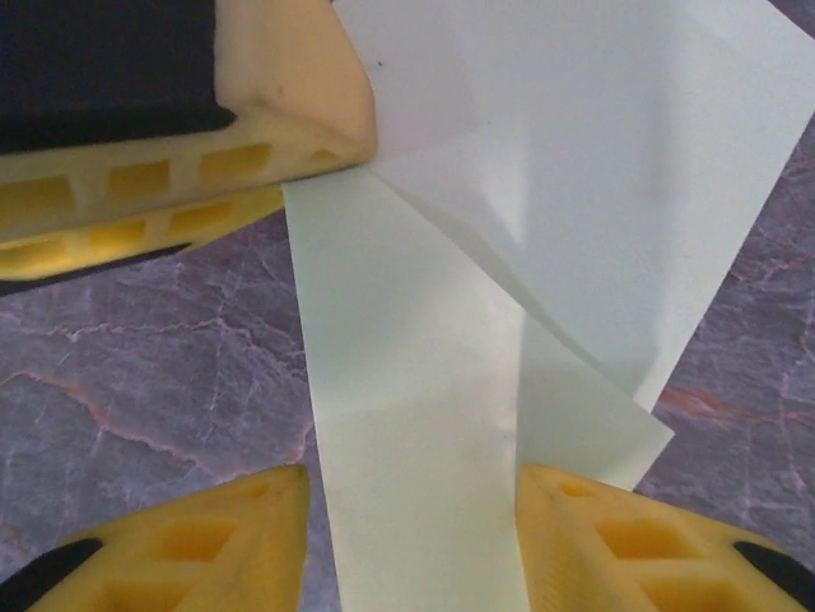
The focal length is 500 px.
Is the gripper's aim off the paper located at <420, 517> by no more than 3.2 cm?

yes

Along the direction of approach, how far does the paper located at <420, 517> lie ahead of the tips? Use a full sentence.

In the gripper's forward direction, the gap from the tips to the paper located at <420, 517> measures 0.6 cm.

